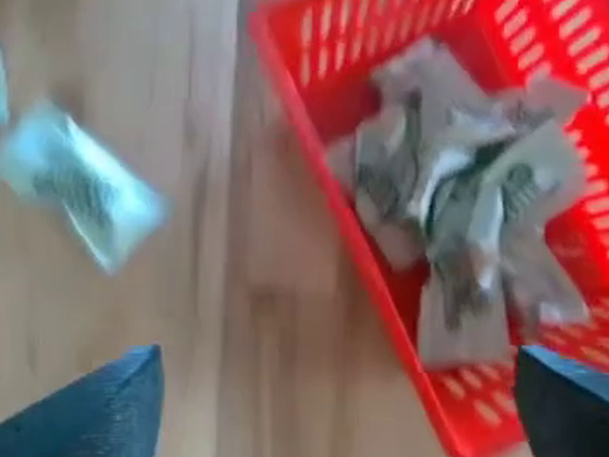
<question>Scanning the gripper left-to-right across the camera view, does it line up with the crinkled packet @ (57, 167) before or after crossing where it is now?</question>
<answer>before</answer>
<question>If grasping right here misses the crinkled packet @ (57, 167), was the gripper too far to the right or left in the camera view?</question>
<answer>right</answer>
